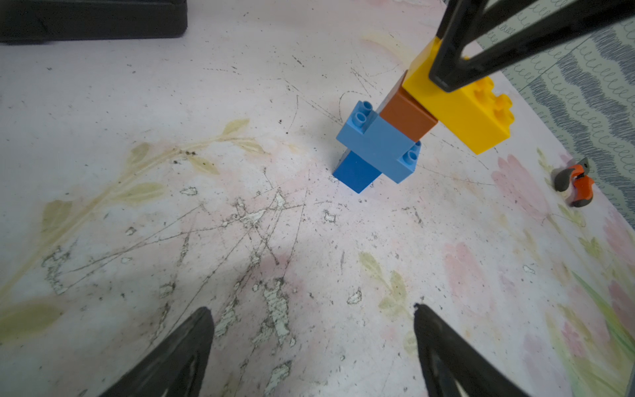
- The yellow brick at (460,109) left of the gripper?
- no
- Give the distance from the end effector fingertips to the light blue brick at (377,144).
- 11.9cm
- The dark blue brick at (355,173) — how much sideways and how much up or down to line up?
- right: 3.8cm, then up: 1.2cm
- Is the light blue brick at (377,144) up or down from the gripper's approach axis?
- up
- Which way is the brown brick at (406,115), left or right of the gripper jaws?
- right
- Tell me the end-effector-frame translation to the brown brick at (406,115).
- right: 6.0cm, then up: 6.5cm, then forward: 8.5cm
